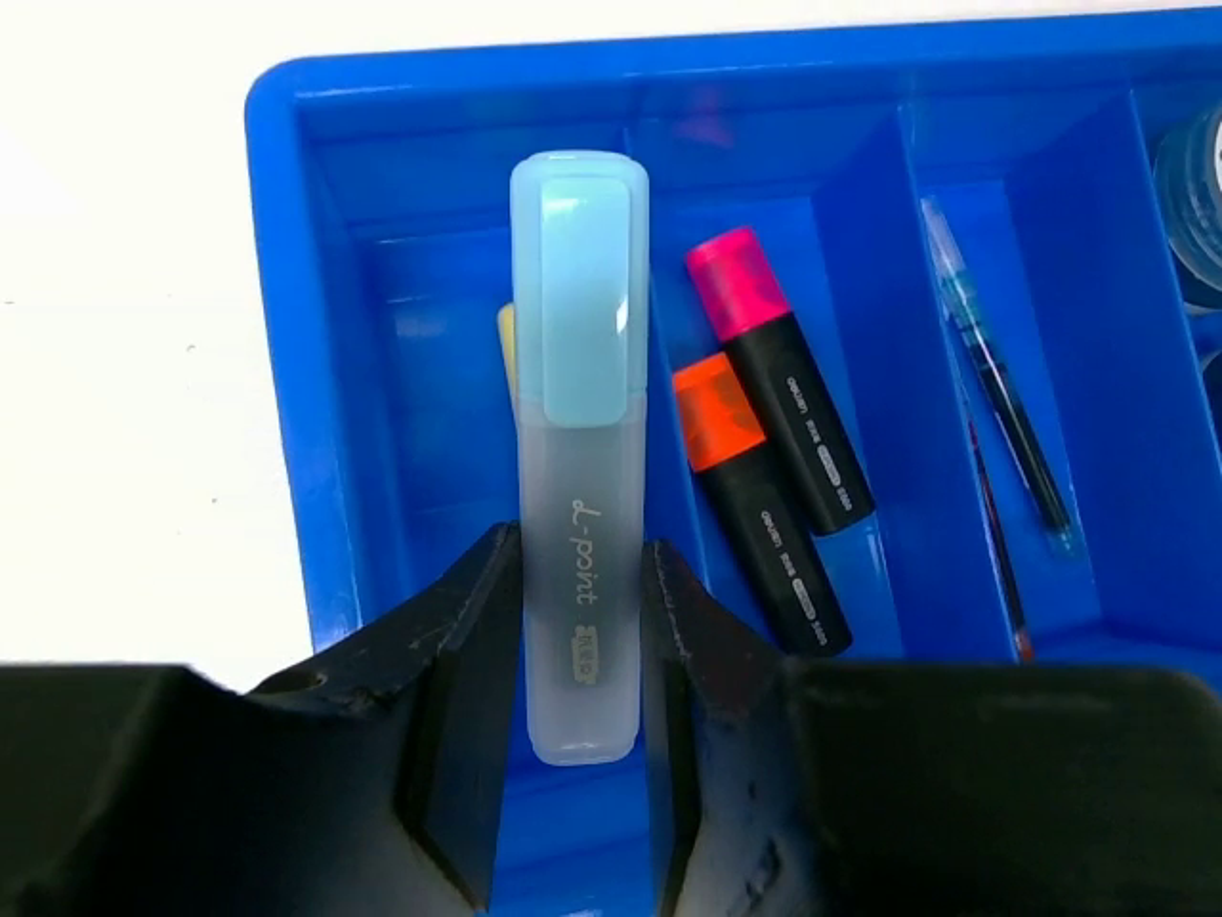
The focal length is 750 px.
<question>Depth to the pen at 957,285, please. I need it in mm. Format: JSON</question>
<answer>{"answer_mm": 271}</answer>
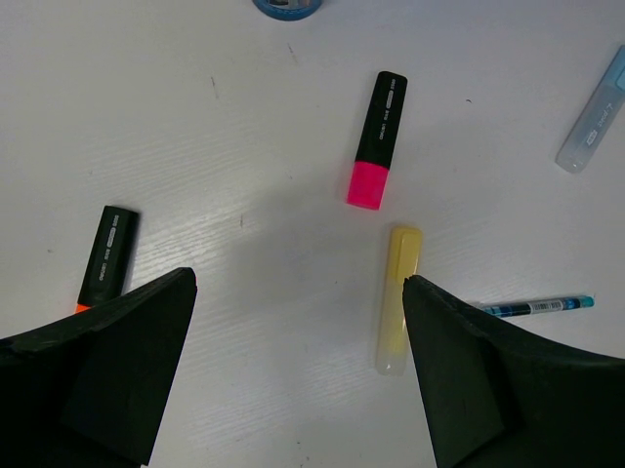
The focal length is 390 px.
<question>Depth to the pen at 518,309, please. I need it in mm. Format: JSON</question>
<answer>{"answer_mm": 316}</answer>
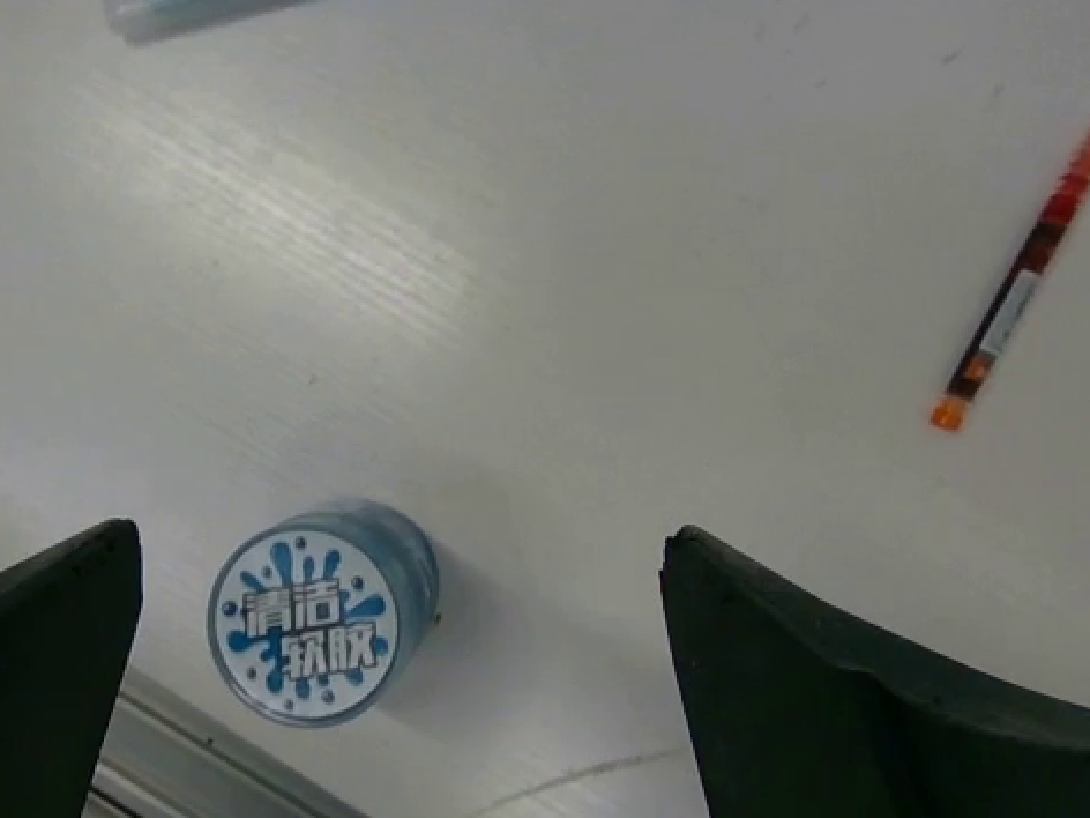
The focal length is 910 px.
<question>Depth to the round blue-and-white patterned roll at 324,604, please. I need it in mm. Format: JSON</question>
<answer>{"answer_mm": 278}</answer>
